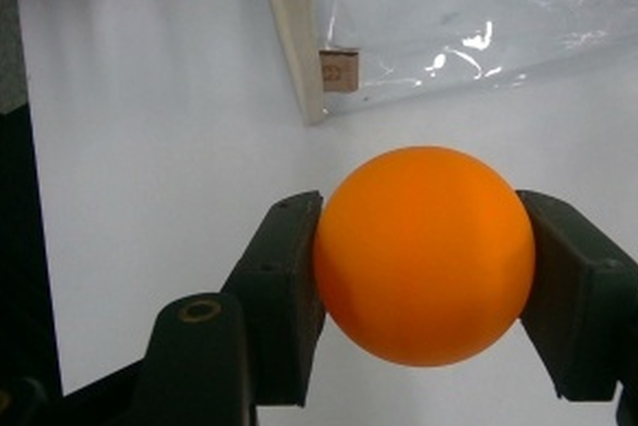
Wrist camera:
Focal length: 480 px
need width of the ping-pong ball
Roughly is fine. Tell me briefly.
Probably around 42 mm.

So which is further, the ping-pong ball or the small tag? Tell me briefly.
Looks like the small tag.

